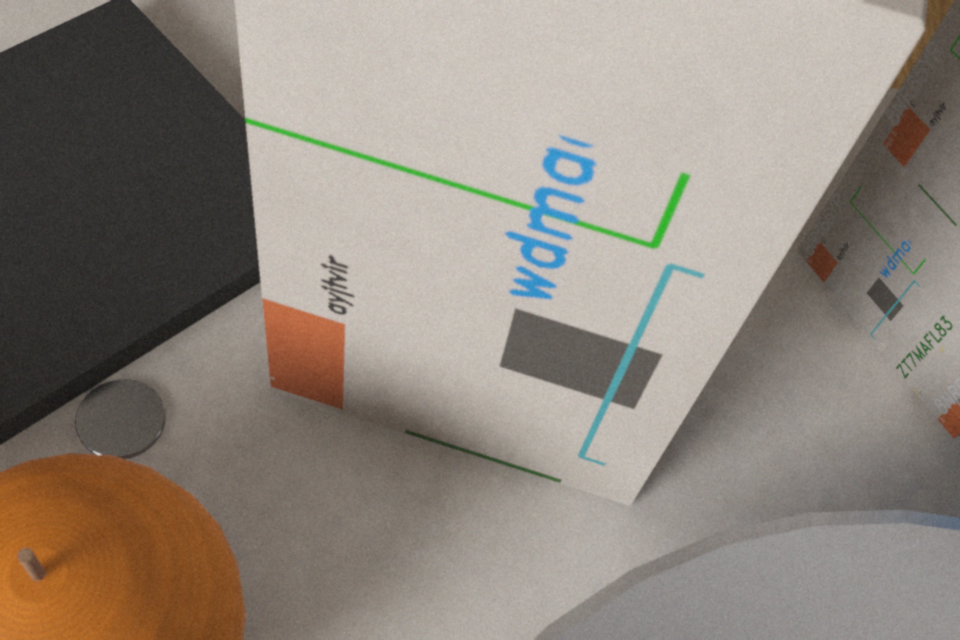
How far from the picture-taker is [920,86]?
0.265 meters

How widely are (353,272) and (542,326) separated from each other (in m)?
0.040

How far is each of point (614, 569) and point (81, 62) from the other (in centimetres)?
20.5

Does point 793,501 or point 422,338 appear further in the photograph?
point 793,501

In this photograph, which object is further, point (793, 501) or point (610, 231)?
point (793, 501)

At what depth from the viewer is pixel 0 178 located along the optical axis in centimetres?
30.2

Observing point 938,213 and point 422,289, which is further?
point 938,213

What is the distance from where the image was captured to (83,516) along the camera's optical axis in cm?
20.5

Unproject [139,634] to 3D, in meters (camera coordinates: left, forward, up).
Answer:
(0.060, 0.199, -0.055)

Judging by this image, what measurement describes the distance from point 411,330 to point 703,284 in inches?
2.73

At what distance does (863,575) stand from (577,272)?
9.9cm

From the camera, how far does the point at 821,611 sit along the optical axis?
250 mm

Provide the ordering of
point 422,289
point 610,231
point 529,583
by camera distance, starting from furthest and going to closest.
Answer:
point 529,583
point 422,289
point 610,231

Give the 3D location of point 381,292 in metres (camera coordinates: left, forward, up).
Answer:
(0.020, 0.233, 0.006)

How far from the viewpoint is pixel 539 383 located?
0.246 m

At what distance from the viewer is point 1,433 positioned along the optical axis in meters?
0.270

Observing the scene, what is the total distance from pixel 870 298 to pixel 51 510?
216 millimetres

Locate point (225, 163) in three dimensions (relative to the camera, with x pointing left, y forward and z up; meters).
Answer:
(0.070, 0.313, 0.043)

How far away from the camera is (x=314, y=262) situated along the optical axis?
23.1 centimetres

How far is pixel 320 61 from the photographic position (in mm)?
181

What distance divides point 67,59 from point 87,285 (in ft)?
0.255

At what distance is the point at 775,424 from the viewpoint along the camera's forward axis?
301mm

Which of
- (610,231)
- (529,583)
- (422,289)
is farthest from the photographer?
(529,583)
